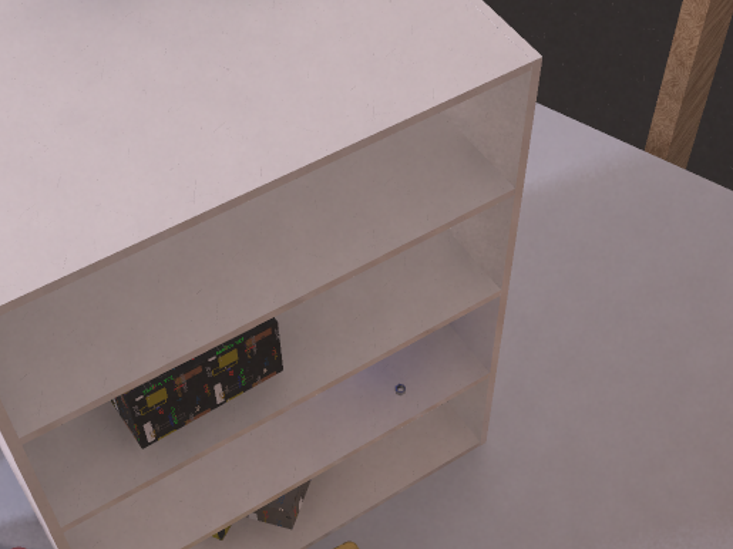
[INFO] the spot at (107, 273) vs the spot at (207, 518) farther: spot at (207, 518)
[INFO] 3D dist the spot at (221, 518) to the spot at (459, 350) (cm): 28.2
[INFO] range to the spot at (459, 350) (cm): 117.0
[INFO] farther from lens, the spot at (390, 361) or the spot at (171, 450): spot at (390, 361)
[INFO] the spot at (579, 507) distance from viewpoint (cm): 122.2
